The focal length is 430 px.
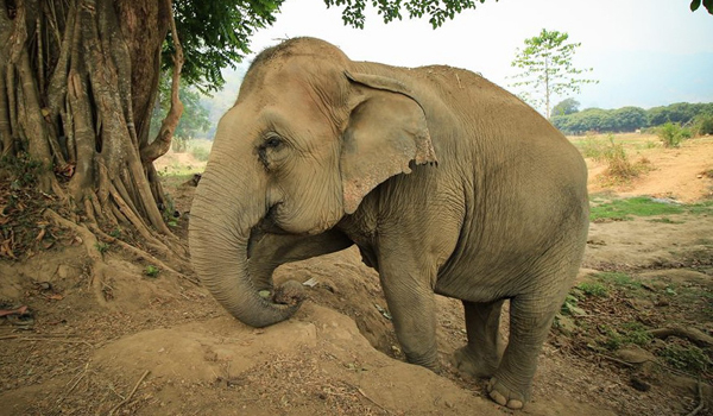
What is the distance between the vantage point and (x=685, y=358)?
5301mm

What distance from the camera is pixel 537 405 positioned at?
13.4 feet

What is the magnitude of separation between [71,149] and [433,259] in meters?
3.82

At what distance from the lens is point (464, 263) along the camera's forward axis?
13.3 ft

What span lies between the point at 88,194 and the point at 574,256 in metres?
4.81

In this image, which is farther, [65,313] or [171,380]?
[65,313]

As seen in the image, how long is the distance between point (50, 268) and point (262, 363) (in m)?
2.14

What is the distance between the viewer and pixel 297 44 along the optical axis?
9.96 feet

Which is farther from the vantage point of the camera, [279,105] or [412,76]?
[412,76]

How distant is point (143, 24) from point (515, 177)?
4.60 metres

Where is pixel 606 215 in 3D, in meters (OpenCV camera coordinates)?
(8.13, 0.25, 13.88)

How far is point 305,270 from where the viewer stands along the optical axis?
17.0 ft

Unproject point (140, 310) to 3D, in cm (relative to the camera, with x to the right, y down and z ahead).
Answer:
(-172, 82, 340)

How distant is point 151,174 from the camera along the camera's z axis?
6.09 meters

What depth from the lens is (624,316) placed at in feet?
21.7

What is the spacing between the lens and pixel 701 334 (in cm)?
571

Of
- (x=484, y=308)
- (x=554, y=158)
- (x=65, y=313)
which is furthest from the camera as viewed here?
(x=484, y=308)

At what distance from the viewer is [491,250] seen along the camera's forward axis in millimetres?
3990

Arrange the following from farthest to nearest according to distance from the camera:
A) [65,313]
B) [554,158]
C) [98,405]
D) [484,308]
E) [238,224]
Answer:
1. [484,308]
2. [554,158]
3. [65,313]
4. [238,224]
5. [98,405]

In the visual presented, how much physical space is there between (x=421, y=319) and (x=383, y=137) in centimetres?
152

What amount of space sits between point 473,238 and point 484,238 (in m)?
0.10

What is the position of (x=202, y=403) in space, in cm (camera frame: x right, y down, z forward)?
(-80, 101, 221)

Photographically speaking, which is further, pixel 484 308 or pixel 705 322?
pixel 705 322
